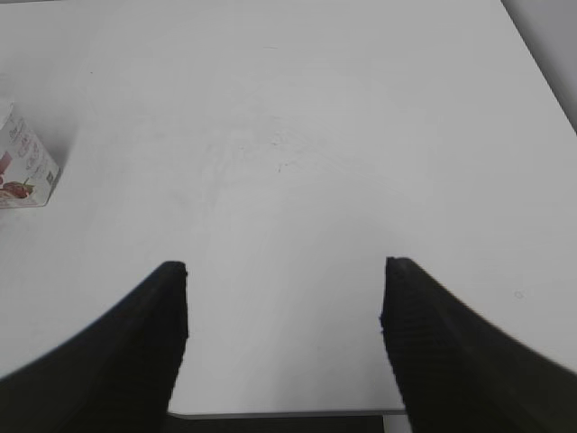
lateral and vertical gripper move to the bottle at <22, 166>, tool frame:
left by 23.3 cm, down by 6.6 cm
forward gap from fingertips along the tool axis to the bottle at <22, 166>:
28.7 cm
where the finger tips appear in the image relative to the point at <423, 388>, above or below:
above
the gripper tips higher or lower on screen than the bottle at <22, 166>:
lower
